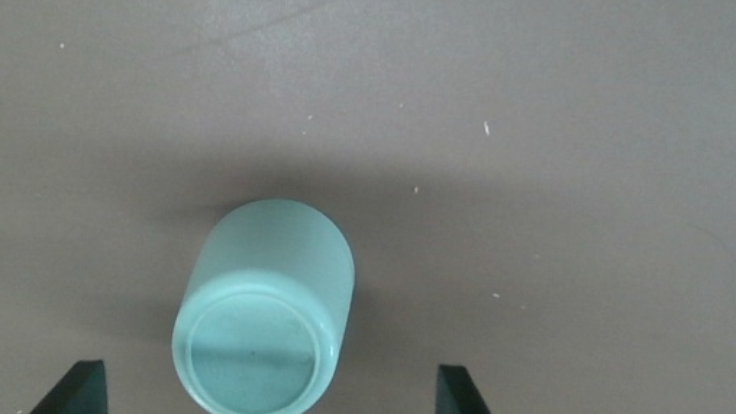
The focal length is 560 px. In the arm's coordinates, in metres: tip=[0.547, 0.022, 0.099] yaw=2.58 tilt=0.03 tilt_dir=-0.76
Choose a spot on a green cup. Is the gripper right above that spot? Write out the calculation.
Green cup: pixel (267, 310)
Going straight down, the gripper lands at: (281, 349)
Error right in the picture ≈ -0.004 m
Error up in the picture ≈ 0.013 m
Picture right, in the arm's axes = (cos(yaw), sin(yaw)) = (cos(2.58), sin(2.58)) = (-0.846, 0.533)
Picture up, in the arm's axes = (-sin(yaw), cos(yaw)) = (-0.533, -0.846)
Move = error right × picture right + error up × picture up = -0.004 × (-0.846, 0.533) + 0.013 × (-0.533, -0.846) = (-0.004, -0.013) m
New position = tip + move = (0.547, 0.022) + (-0.004, -0.013) = (0.543, 0.009) m
Length of the move = √((-0.004)² + (-0.013)²) = 0.014 m
Lined up (within 0.02 m)? 0.014 < 0.02, so yes
